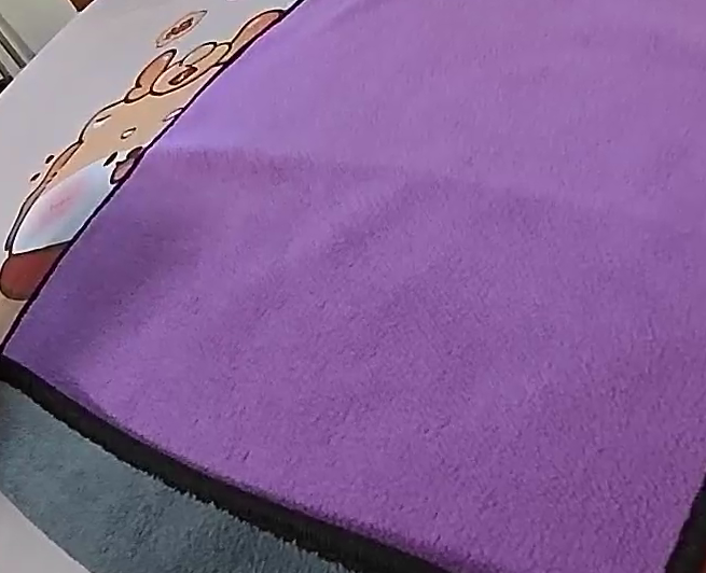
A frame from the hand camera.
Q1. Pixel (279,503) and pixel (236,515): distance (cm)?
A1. 1.2

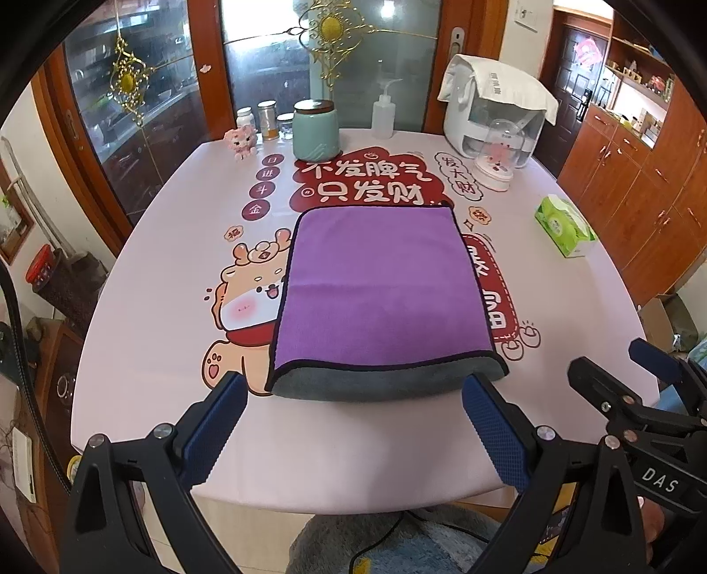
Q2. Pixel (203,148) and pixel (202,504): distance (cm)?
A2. 129.6

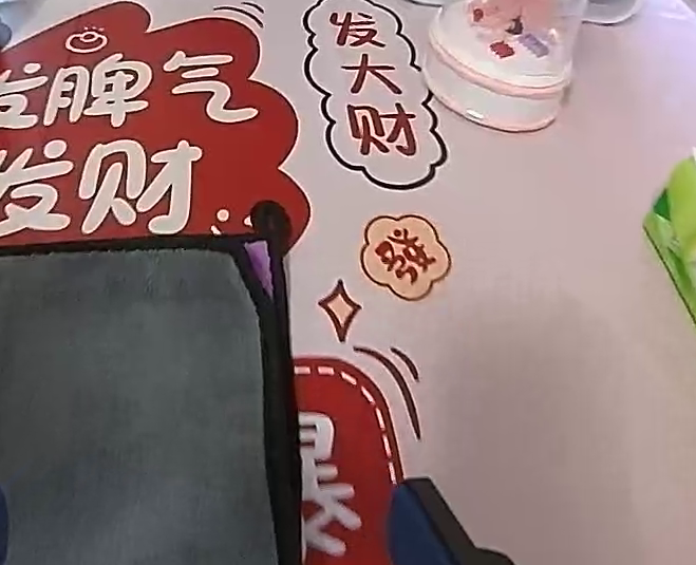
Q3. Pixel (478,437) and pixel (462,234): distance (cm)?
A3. 12.1

